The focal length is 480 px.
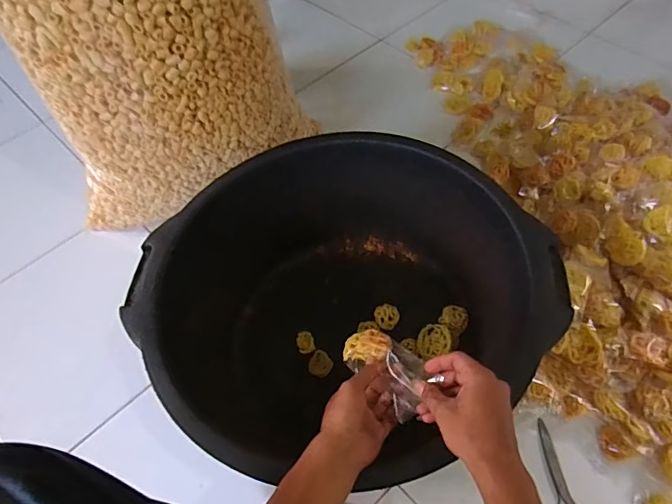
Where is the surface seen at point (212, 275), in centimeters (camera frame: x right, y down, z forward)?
(-16.8, 3.3, 66.4)

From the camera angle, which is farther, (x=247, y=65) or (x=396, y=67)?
(x=396, y=67)

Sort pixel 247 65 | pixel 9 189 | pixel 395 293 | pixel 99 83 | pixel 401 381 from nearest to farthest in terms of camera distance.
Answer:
1. pixel 401 381
2. pixel 99 83
3. pixel 247 65
4. pixel 395 293
5. pixel 9 189

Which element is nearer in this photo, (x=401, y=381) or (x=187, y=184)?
(x=401, y=381)

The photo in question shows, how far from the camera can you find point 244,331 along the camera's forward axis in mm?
781

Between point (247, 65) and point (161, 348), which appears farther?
point (247, 65)

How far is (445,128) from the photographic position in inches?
45.06

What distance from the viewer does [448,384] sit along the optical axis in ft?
1.606

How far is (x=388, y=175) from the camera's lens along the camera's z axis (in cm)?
79.8

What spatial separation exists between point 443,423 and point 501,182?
62.5 cm

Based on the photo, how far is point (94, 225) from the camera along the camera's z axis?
0.981 meters

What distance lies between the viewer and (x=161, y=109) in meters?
0.716

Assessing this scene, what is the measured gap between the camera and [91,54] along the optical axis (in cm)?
64.1

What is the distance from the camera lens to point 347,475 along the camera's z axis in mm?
449

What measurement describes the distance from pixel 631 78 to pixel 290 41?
922mm

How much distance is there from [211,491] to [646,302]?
734 mm

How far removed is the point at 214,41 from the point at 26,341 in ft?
1.965

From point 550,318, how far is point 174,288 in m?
0.478

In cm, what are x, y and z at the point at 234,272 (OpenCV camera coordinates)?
(-14.9, 3.1, 71.3)

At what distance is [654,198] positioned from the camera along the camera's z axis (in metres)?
0.798

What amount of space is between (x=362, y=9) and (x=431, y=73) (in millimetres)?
470

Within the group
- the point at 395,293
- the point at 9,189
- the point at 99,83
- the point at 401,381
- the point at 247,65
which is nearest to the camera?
the point at 401,381

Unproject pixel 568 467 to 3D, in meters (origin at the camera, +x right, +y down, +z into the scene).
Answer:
(0.342, 0.318, 0.662)
